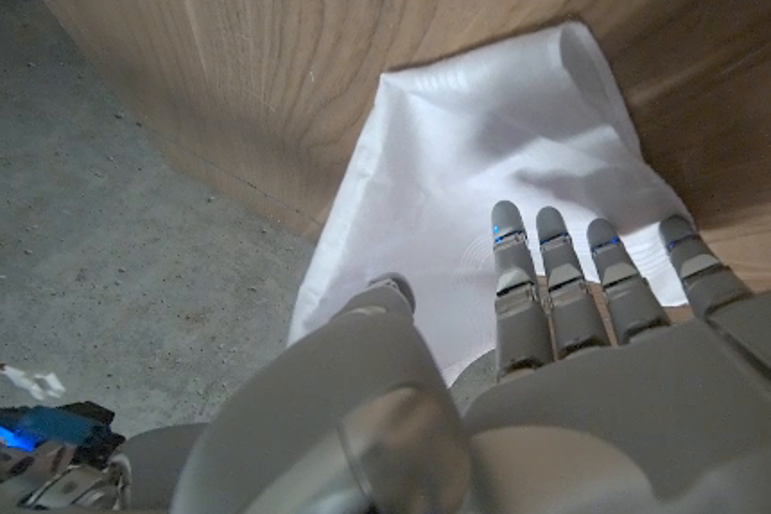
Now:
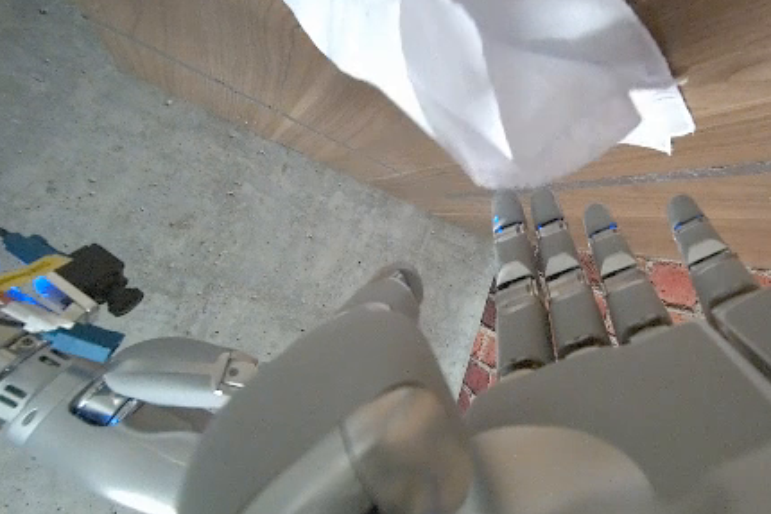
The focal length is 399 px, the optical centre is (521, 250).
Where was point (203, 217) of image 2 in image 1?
[220, 311]
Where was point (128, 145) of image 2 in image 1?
[164, 238]
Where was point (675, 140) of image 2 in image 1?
hidden
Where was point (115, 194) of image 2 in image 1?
[140, 284]
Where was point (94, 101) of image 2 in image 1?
[143, 195]
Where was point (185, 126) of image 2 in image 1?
[222, 221]
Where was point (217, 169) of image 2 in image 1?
[244, 264]
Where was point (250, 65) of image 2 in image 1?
[275, 175]
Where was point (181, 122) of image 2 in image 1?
[219, 218]
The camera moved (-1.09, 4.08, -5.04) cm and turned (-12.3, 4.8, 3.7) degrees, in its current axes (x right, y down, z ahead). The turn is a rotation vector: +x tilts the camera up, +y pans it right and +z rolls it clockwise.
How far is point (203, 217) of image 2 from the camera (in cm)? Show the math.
Same point in image 1: (220, 311)
Lens distortion: small
With the camera's turn undone = (220, 311) rotated by (12.3, -4.8, -3.7) degrees = (171, 248)
Parallax in x = 171 − 203 = -32 px
Pixels from centre = 171 − 521 = -350 px
Depth = (focal length × move right − pixels from centre × move ahead) / parallax = (399 × (-1.09) − (-350) × (-5.04)) / (-32) = (-434.91 − 1764) / (-32) = -2198.91 / (-32) = 68.7 cm
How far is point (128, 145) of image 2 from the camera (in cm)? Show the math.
Same point in image 1: (164, 238)
Lens distortion: small, but non-square pixels can throw off triangulation
Depth ≈ 63.0 cm
